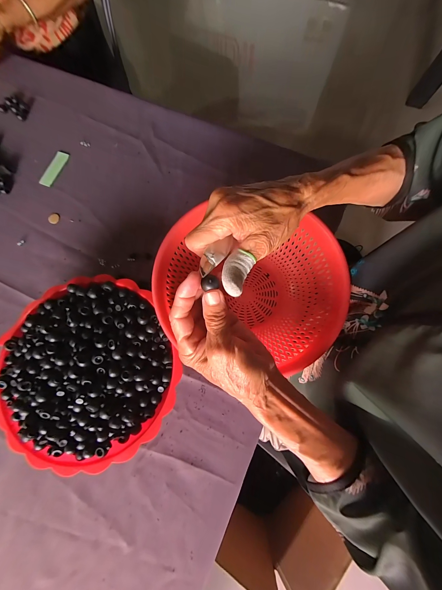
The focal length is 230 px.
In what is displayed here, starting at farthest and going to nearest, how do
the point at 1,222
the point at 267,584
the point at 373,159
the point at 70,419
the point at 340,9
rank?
the point at 340,9, the point at 267,584, the point at 1,222, the point at 70,419, the point at 373,159

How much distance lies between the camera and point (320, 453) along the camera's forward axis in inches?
8.53

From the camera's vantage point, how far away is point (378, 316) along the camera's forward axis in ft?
0.902

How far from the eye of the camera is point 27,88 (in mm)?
512

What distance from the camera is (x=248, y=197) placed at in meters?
0.186

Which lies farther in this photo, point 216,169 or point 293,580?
point 293,580

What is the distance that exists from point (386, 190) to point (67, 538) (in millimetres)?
612

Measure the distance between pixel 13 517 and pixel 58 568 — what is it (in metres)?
0.095

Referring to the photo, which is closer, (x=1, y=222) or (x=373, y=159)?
(x=373, y=159)

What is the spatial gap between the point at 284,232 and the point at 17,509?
52.2 centimetres

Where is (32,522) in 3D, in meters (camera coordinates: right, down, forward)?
(-0.271, 0.328, 0.332)

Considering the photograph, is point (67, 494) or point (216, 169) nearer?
point (67, 494)

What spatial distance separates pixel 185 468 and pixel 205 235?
344mm

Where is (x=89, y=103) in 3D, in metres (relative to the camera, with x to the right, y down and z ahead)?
(-0.279, -0.408, 0.498)

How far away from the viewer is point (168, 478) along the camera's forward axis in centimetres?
34.1

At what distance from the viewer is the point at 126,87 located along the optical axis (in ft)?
2.642

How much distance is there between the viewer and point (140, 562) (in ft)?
1.030

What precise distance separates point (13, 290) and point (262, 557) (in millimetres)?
789

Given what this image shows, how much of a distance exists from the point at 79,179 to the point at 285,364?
50.5 cm

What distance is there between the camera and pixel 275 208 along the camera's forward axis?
0.620 ft

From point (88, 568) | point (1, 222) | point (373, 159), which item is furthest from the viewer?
point (1, 222)

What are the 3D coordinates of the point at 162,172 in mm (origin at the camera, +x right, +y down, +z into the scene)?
(-115, -242, 462)

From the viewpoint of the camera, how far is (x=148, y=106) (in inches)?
19.62
